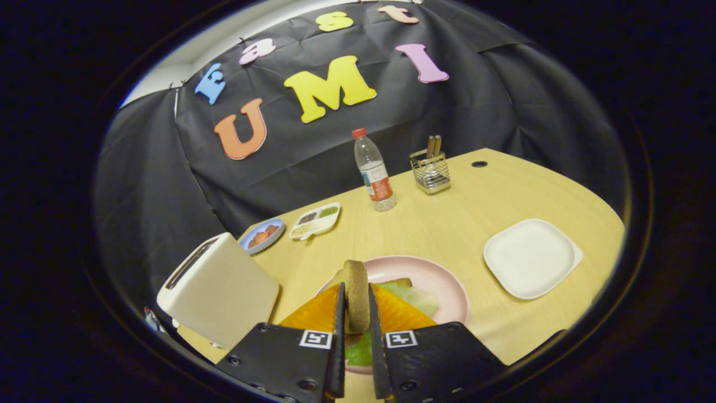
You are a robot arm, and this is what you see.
**what is distance of the pale green leafy greens at pixel column 415, row 296 to the camera
Use cm.**
about 18.1cm

**what is distance of the brown bread slice at pixel column 356, row 296 to the camera
Use cm.**
about 11.5cm

**what is distance of the round pink plate at pixel column 447, row 282 to the camera
Use cm.**
about 18.2cm

**what is distance of the point at column 263, row 180 to the camera
Use cm.**
about 78.1cm

**what is distance of the point at column 491, row 252 to the camera
Use cm.**
about 20.5cm

**what is distance of the point at column 342, row 234 to the camera
Use cm.**
about 43.1cm

**What's the z-distance of the point at column 510, row 154 from the camera, in cm?**
about 71.8cm

